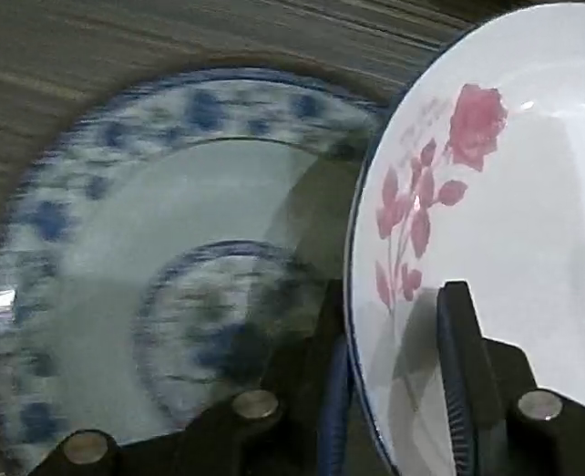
Relative to the camera, the spot at x=195, y=104 sits at a depth of 17.0 cm.
Relative to the camera, the spot at x=9, y=294 sits at a depth of 15.4 cm.
Relative to the camera, the spot at x=188, y=441 sits at a depth of 7.8 cm.
Relative to the camera, the spot at x=425, y=214 sits at a depth of 13.3 cm.
Relative to the camera, the spot at x=202, y=210 sits at a depth of 16.4 cm.
Relative to the camera, the spot at x=515, y=380 sits at a depth of 8.9 cm.
